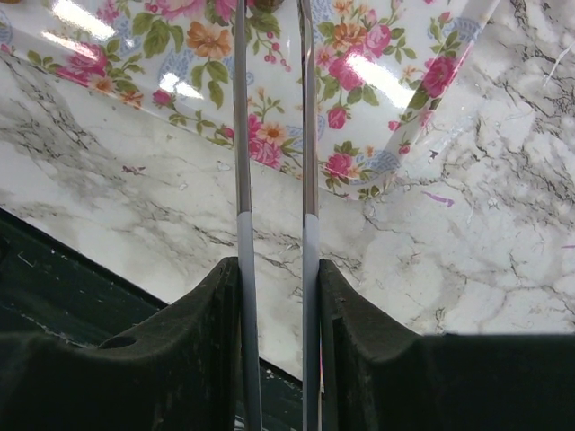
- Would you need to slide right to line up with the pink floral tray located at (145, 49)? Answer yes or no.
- No.
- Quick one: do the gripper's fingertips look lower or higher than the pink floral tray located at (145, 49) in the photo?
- Lower.
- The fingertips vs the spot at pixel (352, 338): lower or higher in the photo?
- Higher.
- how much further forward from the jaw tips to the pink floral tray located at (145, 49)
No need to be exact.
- Around 13 centimetres.
